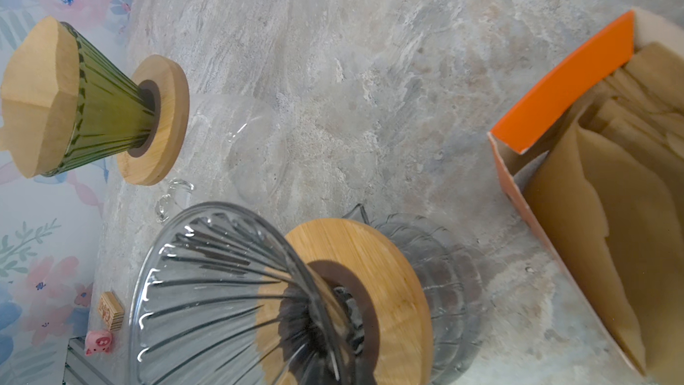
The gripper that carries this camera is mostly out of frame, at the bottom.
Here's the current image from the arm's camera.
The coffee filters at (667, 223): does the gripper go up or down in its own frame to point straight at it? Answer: up
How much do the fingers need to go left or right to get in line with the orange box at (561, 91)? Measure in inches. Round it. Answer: 3 inches right
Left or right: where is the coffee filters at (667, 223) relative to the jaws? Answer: right
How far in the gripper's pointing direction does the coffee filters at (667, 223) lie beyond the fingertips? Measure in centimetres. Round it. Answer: 4 centimetres
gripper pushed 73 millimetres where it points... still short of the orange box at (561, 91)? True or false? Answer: false
